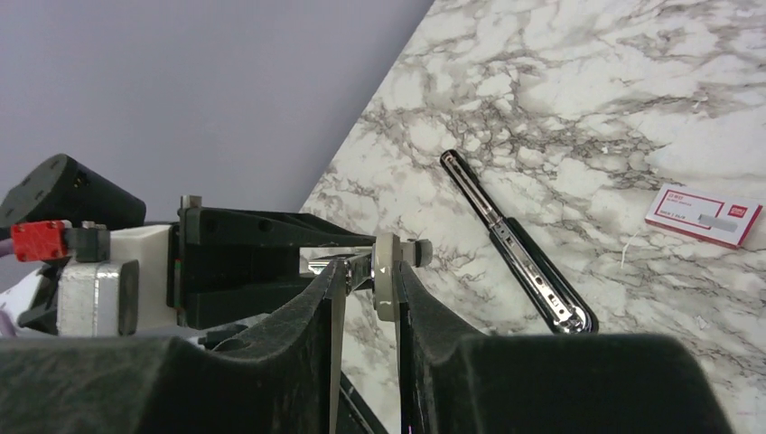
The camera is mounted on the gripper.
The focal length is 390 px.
Query: How far the fingers are from the white-labelled red box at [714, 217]?
Result: Roughly 13.2 inches.
